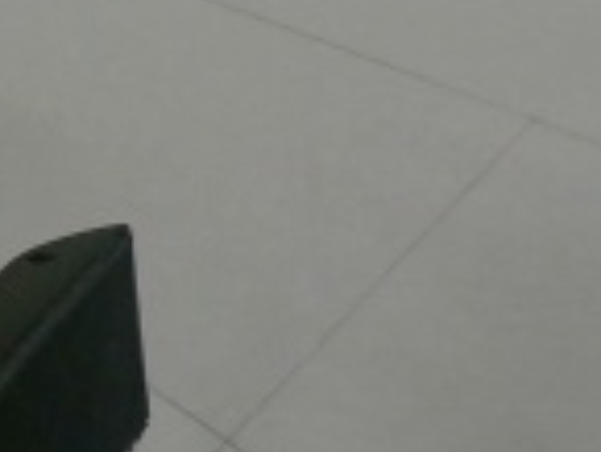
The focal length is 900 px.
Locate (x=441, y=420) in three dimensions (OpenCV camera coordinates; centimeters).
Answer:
(2.3, 3.1, 14.2)

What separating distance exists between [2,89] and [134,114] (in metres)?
0.039

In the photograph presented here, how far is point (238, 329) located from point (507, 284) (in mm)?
49

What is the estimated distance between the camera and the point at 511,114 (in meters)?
0.191

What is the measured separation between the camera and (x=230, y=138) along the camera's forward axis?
201 mm

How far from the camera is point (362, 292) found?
16.4cm

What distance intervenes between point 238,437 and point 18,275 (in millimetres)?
66

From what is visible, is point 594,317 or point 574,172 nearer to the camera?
point 594,317

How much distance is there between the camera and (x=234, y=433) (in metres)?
0.148

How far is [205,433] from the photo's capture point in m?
0.149

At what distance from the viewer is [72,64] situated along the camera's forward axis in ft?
0.763

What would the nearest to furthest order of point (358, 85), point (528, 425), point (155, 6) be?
point (528, 425), point (358, 85), point (155, 6)

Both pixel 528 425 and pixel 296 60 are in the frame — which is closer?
pixel 528 425

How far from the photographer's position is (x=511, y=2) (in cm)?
21.9

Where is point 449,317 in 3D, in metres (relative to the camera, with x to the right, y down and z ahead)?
(0.027, 0.016, 0.156)

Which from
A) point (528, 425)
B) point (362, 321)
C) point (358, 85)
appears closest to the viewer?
point (528, 425)

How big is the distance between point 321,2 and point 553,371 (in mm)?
125

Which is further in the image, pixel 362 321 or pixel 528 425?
pixel 362 321

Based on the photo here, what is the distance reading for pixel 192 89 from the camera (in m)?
0.217

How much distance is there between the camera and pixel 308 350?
0.515 feet

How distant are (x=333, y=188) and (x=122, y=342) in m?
0.091

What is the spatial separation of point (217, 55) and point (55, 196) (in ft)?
0.177

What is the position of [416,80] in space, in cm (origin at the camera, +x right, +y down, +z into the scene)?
(2.7, -3.3, 20.4)
